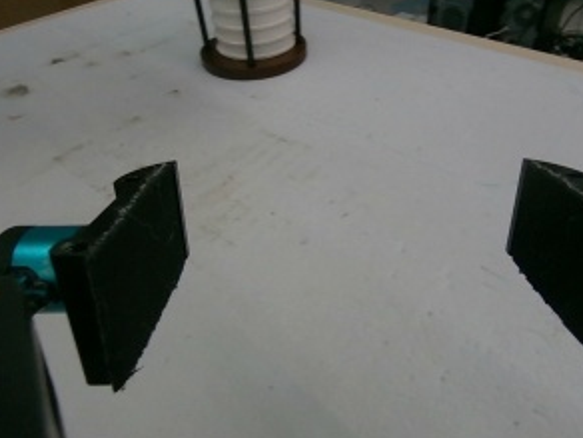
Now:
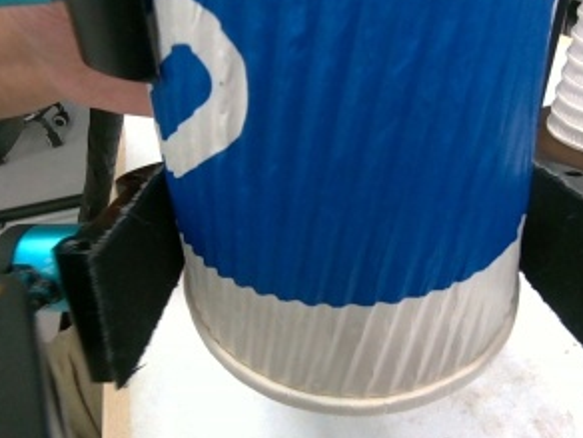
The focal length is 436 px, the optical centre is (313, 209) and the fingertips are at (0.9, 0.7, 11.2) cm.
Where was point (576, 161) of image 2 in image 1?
[238, 67]
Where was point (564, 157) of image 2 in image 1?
[231, 67]
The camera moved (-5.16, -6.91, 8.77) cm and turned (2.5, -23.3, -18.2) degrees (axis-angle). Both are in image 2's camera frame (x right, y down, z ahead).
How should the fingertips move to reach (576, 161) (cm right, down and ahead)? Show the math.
Match in image 1: (238, 67)
Lens distortion: small
With the camera's turn undone = (238, 67) rotated by (-2.5, 23.3, 18.2) degrees = (462, 95)
Shift in x = 462 - 576 = -114 px
Pixels from centre = 462 - 313 = 149 px
Depth = (focal length · move right - pixels from centre · move ahead) / shift = (436 · (-5.16) - 149 · 8.77) / (-114) = (-2249.76 - 1306.73) / (-114) = -3556.49 / (-114) = 31.2 cm
Right of the camera ≈ 19.0 cm
Down from the camera ≈ -3.5 cm
Offset = (right, down, depth) - fingertips = (19.0, -3.5, 31.2) - (0.9, 0.7, 11.2) = (18.1, -4.2, 20.0) cm
Between the fingers? no
